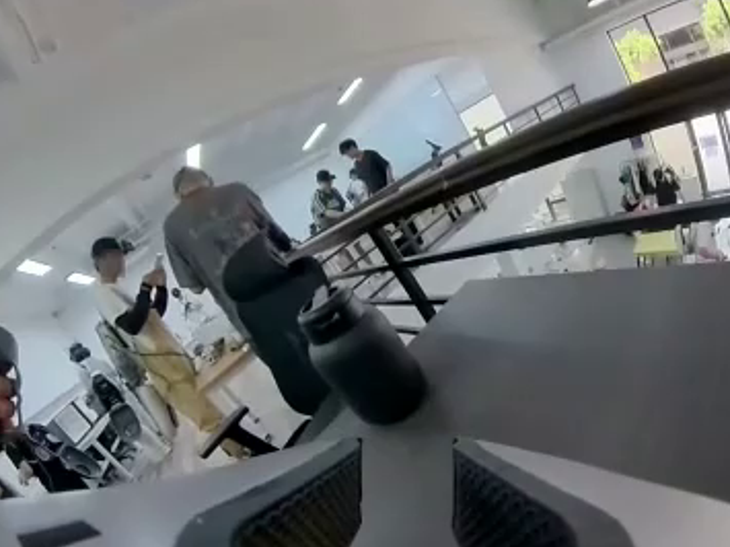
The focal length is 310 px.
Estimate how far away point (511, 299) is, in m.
0.536
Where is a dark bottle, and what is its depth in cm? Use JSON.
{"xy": [362, 362], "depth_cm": 42.7}
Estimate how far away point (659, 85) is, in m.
0.296
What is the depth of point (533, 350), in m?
0.407
